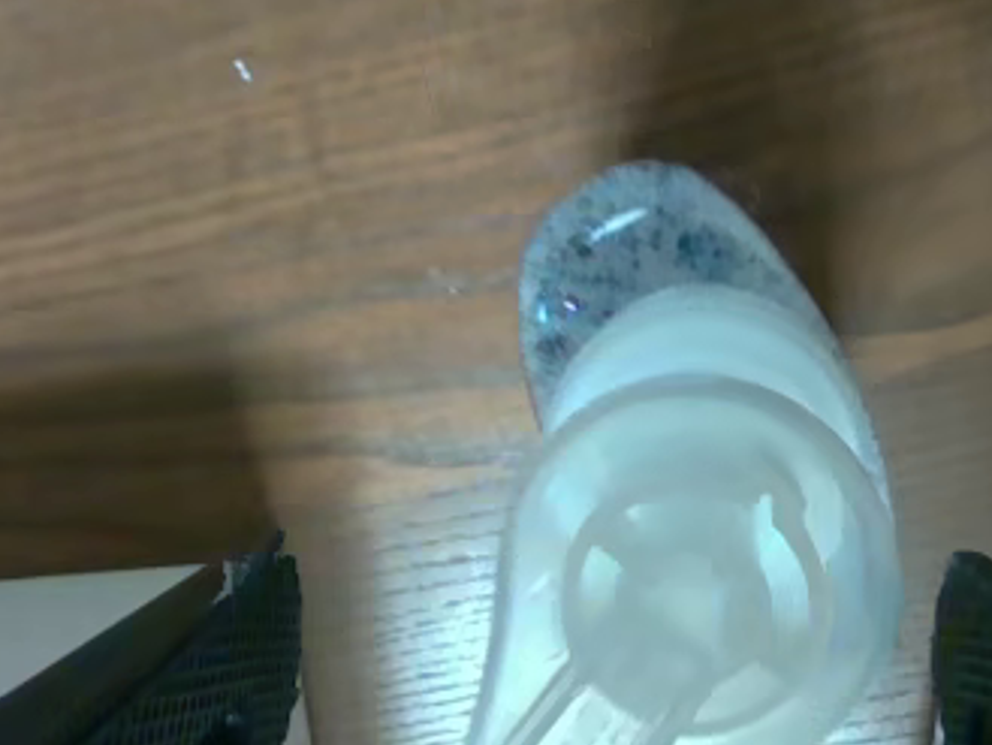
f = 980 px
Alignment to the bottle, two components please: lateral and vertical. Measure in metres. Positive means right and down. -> [0.008, -0.012]
